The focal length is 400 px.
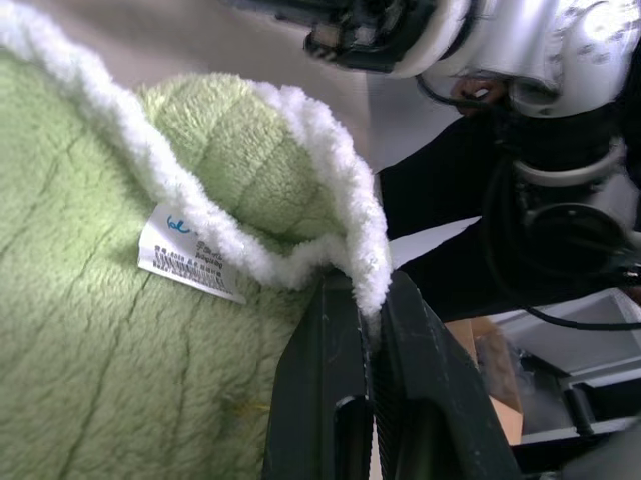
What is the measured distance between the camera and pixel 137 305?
8.5 cm

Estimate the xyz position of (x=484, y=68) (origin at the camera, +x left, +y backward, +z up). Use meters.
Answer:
(-0.080, -0.191, 0.085)

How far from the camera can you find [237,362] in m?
0.087

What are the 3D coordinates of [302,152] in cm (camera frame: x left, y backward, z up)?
(0.4, -8.9, 2.0)

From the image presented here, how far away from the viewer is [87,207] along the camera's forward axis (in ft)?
0.273

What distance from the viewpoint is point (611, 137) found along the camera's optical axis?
0.220 metres

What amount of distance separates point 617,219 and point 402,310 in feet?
0.844

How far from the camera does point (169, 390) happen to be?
81 millimetres

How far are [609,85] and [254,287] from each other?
0.682 ft

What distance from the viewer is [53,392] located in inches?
2.82

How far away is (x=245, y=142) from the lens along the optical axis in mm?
88

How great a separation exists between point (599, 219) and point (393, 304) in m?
0.257

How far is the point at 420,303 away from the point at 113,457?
0.208 ft

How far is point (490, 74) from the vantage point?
0.198m

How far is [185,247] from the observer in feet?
0.297

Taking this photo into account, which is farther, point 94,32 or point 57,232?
point 94,32

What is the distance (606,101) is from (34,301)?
0.833ft

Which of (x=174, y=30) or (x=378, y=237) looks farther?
(x=174, y=30)

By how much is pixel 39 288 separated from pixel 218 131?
4.8 centimetres

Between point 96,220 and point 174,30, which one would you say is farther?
point 174,30

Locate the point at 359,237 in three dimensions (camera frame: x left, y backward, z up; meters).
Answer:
(-0.007, -0.075, 0.001)
